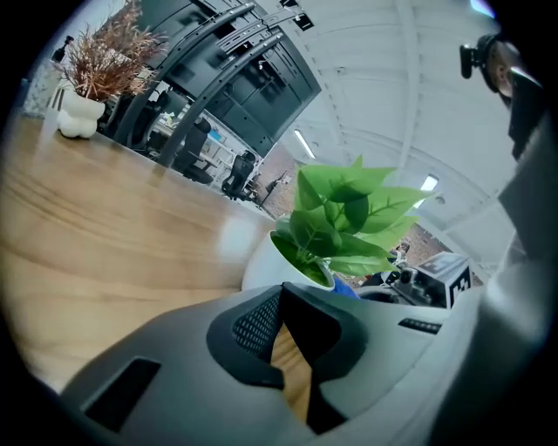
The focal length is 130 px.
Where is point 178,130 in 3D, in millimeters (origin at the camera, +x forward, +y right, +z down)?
(355, -377, -340)

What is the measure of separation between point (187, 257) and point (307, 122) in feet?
12.62

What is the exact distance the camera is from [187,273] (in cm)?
12.4

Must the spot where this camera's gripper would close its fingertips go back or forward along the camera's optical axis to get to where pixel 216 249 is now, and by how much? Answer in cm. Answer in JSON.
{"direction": "forward", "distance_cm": 8.5}

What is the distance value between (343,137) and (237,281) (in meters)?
3.56

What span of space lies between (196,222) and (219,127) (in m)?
3.35

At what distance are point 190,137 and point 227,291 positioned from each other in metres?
2.01

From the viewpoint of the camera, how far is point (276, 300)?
9.3cm

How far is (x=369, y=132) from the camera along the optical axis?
6.546ft

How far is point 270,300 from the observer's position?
0.09m

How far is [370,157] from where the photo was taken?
2536 mm

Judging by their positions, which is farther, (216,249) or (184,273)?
(216,249)

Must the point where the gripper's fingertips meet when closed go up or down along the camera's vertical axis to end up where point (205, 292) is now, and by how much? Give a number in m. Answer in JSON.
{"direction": "down", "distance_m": 0.022}

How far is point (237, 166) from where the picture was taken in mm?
2094

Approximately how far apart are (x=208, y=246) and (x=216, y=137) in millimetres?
3094

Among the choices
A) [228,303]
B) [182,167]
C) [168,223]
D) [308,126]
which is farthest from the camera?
[308,126]

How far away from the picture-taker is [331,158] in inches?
144.74

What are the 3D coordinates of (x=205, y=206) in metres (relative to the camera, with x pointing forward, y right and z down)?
(0.294, -0.182, -0.038)

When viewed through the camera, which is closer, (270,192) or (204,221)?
(204,221)

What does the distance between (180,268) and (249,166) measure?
221.6cm

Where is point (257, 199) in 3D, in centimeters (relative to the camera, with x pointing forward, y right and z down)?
(395.1, -68.6, -67.1)

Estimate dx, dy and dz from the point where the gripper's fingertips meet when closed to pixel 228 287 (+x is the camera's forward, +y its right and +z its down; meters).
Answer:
(0.038, -0.072, 0.028)

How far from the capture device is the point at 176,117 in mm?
1459

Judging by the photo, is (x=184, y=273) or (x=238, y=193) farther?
(x=238, y=193)

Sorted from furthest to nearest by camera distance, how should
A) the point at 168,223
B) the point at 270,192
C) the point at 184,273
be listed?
1. the point at 270,192
2. the point at 168,223
3. the point at 184,273

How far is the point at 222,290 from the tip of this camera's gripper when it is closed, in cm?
8.5

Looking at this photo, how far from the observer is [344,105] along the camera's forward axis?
180.7 centimetres
